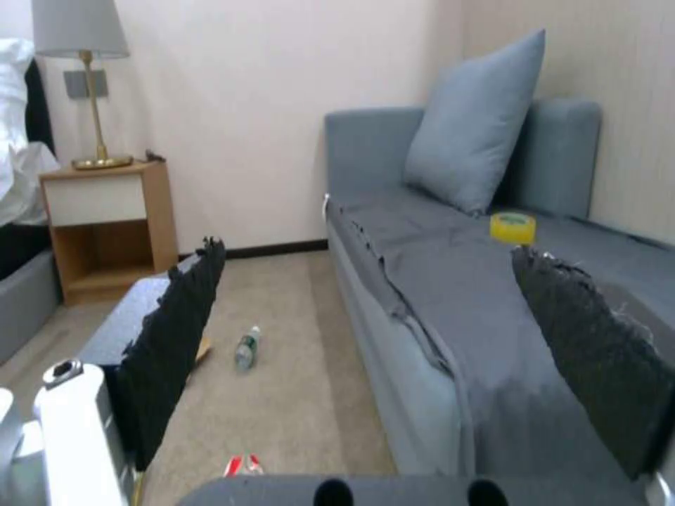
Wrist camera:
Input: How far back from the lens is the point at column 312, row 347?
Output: 118.7 centimeters.
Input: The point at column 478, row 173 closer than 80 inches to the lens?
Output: Yes.
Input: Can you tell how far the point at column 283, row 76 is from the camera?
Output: 176.5 centimeters.
